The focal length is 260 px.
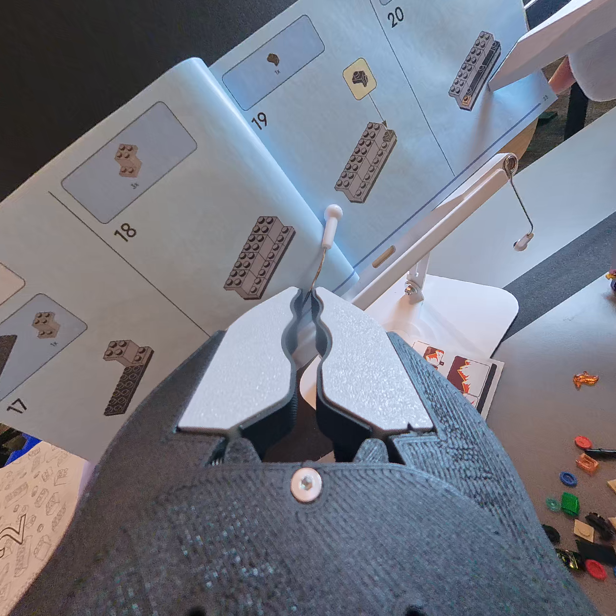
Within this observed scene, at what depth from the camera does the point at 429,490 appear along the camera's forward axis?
4.9cm

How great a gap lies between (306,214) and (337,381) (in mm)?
91

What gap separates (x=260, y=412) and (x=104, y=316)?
0.330 ft

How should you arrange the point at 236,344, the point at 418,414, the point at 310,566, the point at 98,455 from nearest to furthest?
1. the point at 310,566
2. the point at 418,414
3. the point at 236,344
4. the point at 98,455

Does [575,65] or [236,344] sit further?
[575,65]

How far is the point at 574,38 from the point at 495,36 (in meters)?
0.044

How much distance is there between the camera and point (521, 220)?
33.1 cm

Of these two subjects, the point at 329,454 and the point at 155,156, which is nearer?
the point at 155,156

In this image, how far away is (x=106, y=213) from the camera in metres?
0.110

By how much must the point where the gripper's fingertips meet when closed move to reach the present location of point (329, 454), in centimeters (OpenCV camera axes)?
(2.2, 15.7, 11.8)

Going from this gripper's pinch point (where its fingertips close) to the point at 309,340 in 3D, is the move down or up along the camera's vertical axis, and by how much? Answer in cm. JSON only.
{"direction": "down", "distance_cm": 2.7}

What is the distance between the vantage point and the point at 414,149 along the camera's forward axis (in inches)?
6.07

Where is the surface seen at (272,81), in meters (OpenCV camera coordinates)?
(-0.018, -0.112, 0.127)

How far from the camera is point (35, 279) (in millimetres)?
110

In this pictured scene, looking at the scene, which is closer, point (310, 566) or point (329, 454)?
point (310, 566)

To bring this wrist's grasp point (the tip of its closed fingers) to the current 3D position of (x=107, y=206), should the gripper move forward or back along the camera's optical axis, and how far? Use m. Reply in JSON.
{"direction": "back", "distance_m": 0.035}

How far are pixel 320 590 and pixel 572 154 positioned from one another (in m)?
0.550

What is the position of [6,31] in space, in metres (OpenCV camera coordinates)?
(-0.117, -0.107, 0.100)

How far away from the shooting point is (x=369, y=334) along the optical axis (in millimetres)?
95

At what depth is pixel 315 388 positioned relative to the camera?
31.6 cm

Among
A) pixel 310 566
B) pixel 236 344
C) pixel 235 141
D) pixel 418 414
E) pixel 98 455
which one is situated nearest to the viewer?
pixel 310 566

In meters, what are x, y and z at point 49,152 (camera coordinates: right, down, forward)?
(-0.110, -0.066, 0.110)

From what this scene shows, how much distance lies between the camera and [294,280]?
136mm

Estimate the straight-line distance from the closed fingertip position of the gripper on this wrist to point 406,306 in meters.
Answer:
0.219

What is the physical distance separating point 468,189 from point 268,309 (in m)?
0.149

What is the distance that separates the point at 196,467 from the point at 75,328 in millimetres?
107

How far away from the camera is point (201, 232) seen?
0.120 meters
